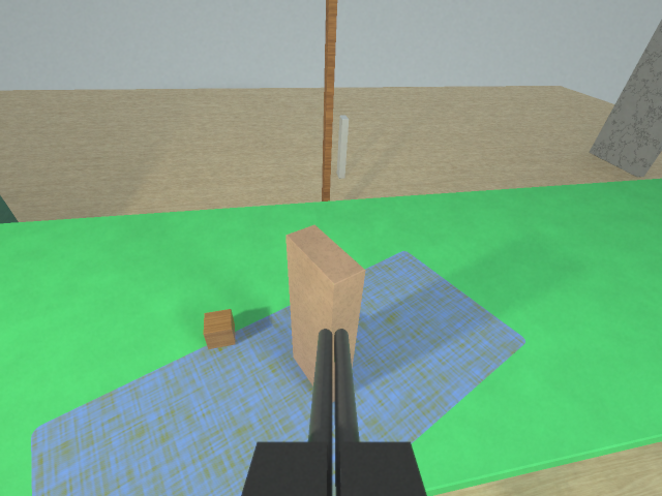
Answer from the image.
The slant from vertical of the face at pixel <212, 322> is 90°.
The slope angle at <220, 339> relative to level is 90°.
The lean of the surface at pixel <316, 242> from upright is 90°.
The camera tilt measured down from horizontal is 39°.
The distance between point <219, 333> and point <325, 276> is 24.7 cm.
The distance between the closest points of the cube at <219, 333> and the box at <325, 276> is 8.9 cm.
